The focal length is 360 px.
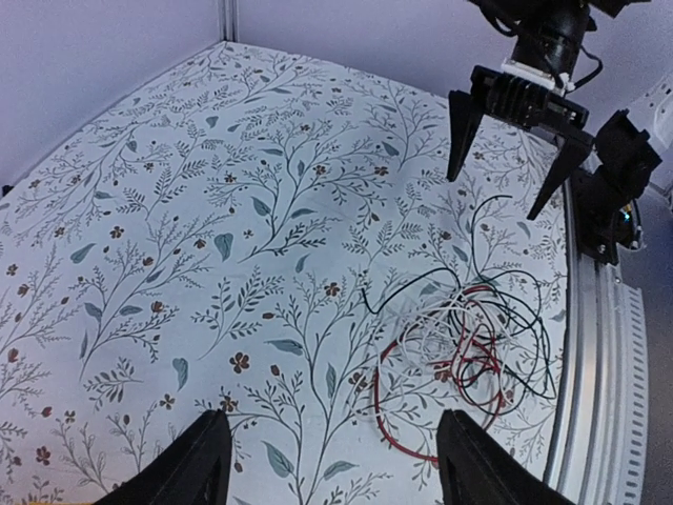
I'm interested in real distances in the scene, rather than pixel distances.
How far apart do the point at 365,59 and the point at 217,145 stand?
1.245 feet

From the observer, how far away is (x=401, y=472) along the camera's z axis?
9.02 inches

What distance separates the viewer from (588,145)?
219 mm

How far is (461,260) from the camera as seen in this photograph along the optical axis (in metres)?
0.36

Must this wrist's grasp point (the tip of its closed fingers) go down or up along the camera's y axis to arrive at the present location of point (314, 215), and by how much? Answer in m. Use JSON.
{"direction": "up", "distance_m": 0.086}

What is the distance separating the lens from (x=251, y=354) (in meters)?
0.28

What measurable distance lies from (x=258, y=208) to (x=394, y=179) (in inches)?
6.56

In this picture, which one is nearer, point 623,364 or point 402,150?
point 623,364

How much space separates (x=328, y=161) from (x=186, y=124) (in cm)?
21.4

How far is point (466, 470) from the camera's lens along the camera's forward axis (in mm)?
72

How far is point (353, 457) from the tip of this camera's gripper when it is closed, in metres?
0.17

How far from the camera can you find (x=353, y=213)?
1.252 ft

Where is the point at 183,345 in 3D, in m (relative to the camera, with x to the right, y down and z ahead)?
(-0.125, 0.082, 0.274)

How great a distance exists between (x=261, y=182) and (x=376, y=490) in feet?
1.08

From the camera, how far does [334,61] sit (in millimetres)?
670

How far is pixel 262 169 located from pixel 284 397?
0.26 m

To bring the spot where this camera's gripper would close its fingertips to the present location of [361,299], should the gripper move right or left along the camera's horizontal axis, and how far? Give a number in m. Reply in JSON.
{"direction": "right", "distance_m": 0.025}

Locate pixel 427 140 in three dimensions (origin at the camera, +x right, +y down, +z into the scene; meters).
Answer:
(0.134, -0.152, 0.483)

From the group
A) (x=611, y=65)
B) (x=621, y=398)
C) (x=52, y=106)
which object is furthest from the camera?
(x=611, y=65)

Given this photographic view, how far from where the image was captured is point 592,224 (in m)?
0.41

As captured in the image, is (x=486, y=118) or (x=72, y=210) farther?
(x=486, y=118)

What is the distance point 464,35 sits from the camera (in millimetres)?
524

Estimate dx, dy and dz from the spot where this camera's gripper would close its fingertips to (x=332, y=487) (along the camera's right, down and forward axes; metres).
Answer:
(-0.001, 0.121, 0.125)

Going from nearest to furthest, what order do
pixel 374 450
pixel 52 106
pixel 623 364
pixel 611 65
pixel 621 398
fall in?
1. pixel 374 450
2. pixel 621 398
3. pixel 623 364
4. pixel 52 106
5. pixel 611 65

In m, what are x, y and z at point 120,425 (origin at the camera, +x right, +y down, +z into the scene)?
(-0.167, 0.140, 0.224)

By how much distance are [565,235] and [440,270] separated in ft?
0.68

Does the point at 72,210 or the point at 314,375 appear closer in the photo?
the point at 314,375
